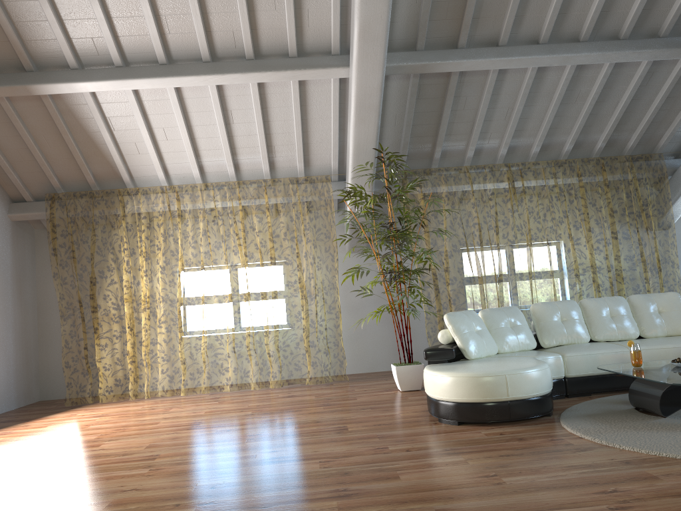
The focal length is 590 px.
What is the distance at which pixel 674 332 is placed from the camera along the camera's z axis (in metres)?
5.42

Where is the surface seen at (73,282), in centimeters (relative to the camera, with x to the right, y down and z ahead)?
(-733, 74, 1618)

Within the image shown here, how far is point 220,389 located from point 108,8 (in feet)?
34.8

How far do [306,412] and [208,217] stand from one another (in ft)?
35.3

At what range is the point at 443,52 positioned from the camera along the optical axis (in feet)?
19.5

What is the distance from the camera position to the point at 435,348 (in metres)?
4.69

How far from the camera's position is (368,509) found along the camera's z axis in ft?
8.47

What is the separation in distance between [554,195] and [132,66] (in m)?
9.53

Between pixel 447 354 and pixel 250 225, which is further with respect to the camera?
pixel 250 225

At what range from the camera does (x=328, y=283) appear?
552 inches

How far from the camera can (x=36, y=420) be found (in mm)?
6012

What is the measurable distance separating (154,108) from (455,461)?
4922 millimetres

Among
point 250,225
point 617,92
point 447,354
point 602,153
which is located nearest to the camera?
point 447,354

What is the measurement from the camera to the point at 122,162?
22.8ft

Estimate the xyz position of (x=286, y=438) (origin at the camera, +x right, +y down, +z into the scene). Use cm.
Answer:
(-38, 130, 420)

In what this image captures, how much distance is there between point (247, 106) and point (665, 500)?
539 centimetres

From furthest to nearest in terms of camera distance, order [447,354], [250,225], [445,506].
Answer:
[250,225] > [447,354] > [445,506]

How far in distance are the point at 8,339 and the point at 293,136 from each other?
4198 millimetres

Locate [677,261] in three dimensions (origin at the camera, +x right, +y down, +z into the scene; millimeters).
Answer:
(6676, 125, 11688)

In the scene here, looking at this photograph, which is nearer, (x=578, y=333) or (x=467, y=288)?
(x=578, y=333)

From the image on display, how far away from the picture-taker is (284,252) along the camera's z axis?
14.4 m

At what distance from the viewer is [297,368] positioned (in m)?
14.0

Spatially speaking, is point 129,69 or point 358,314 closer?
point 129,69
